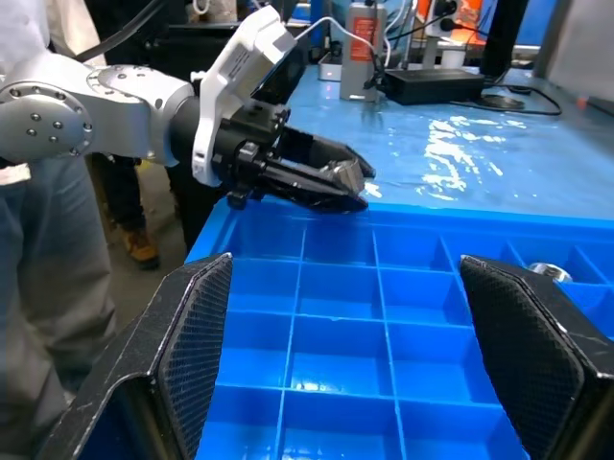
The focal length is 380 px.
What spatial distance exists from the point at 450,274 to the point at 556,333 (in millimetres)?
196

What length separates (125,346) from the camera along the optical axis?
6.4cm

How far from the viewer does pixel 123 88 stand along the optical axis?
0.822 ft

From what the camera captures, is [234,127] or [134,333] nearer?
[134,333]

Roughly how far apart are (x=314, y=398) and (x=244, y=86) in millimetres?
191

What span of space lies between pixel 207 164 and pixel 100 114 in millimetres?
76

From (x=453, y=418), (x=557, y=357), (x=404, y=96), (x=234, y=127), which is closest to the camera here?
(x=557, y=357)

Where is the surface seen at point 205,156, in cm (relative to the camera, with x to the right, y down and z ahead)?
(-6.0, -5.0, 25.1)

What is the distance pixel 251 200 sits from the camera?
0.285m

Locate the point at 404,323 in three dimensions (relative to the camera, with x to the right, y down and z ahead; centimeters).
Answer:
(6.2, 5.3, 22.0)

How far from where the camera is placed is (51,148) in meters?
0.251

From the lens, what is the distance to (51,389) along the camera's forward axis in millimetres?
779

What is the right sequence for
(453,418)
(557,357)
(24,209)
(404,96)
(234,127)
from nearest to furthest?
(557,357) < (453,418) < (234,127) < (24,209) < (404,96)

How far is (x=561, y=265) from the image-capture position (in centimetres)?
28.8

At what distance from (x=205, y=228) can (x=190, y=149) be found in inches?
2.25

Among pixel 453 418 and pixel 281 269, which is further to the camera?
pixel 281 269

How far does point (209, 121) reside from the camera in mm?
248

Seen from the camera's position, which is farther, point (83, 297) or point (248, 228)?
point (83, 297)

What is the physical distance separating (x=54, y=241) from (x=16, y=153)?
51.0cm

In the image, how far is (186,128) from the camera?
264 mm

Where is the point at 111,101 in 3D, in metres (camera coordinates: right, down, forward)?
(-0.119, -0.085, 0.242)

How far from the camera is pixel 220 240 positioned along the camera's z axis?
0.264m

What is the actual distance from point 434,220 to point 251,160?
0.141 meters
